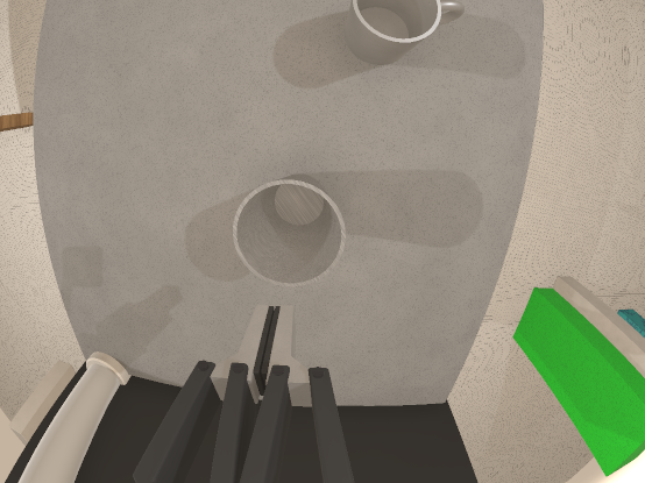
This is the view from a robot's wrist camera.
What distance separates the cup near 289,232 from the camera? about 300 mm
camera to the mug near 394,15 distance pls about 237 mm
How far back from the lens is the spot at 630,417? about 524 mm
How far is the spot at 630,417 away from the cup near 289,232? about 1272 mm
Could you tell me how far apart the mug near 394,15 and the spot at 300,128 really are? about 152 mm
